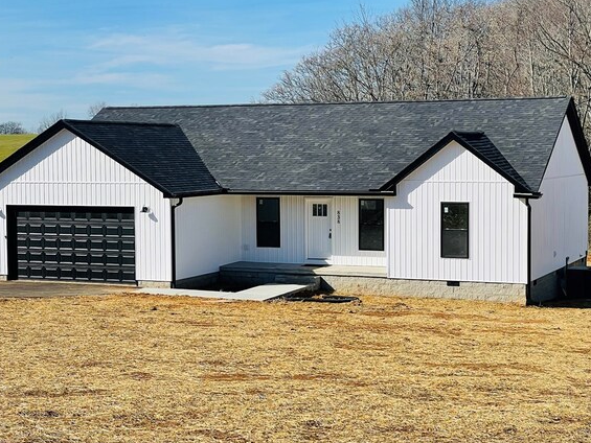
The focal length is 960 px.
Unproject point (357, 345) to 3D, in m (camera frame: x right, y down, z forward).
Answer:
(1.13, 2.27, 17.52)

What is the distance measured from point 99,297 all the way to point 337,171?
7.55 m

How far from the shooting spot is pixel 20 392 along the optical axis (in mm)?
13400

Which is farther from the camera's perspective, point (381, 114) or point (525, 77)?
point (525, 77)

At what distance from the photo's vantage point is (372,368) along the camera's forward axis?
1528cm

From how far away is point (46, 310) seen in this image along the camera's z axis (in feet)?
71.0

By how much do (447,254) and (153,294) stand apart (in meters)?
7.60

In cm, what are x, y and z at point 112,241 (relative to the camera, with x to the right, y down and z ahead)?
(-499, 56, 2617)

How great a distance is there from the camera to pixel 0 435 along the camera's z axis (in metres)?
11.2

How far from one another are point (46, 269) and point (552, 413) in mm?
18008

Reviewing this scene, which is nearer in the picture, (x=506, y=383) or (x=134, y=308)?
(x=506, y=383)

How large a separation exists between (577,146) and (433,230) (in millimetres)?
7113

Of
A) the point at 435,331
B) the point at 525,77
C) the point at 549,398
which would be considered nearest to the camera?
the point at 549,398

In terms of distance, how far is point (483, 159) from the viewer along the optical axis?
23.9 metres

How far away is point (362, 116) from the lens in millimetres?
29733

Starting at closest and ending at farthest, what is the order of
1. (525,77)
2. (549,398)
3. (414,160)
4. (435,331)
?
(549,398) → (435,331) → (414,160) → (525,77)

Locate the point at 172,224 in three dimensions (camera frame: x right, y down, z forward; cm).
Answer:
(-325, 7, 2524)

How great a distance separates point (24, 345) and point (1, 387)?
3.40 m

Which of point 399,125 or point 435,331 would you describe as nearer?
point 435,331

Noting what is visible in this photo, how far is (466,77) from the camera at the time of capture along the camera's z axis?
2288 inches

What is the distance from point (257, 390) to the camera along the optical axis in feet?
44.6

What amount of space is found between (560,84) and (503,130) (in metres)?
24.7

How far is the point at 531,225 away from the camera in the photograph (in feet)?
79.1
